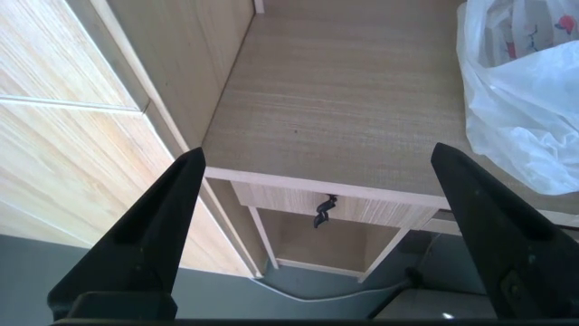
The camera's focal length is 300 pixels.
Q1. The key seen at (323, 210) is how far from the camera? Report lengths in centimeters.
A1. 39 cm.

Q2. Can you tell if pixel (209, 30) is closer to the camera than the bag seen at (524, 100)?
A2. No.

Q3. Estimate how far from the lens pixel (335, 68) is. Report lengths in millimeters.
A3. 447 mm.

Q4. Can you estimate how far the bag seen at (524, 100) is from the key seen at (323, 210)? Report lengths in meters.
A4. 0.25 m.

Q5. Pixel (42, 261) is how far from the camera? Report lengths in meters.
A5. 1.05 m.

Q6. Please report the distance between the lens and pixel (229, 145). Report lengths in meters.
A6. 0.38 m.

